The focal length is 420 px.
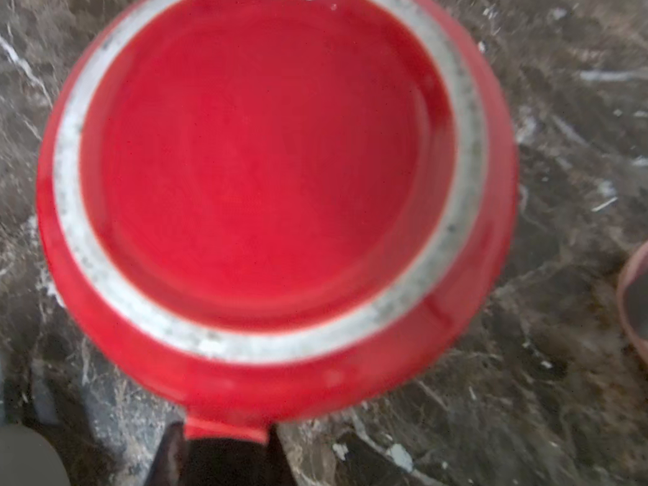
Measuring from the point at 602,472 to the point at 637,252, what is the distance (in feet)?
0.263

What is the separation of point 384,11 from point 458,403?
0.160 meters

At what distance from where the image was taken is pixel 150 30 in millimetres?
72

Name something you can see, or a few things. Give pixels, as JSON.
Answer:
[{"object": "red mug", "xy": [270, 161]}]

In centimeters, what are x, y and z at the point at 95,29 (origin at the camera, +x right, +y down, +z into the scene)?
(-16.7, -14.8, 26.7)

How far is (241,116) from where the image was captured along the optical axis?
0.075 m

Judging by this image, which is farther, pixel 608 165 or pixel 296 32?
pixel 608 165

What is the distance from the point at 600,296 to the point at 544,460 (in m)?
0.070

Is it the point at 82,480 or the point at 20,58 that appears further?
the point at 20,58

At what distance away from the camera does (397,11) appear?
0.074 meters

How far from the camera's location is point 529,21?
275 millimetres

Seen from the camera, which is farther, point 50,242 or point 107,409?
point 107,409

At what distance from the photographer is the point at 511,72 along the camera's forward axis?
260mm

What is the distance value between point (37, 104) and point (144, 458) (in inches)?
8.63

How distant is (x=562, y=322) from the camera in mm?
209

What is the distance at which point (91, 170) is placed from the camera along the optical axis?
6.5cm

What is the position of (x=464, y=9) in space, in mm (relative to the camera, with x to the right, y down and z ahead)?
(84, -137, 278)

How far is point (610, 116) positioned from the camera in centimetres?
25.0
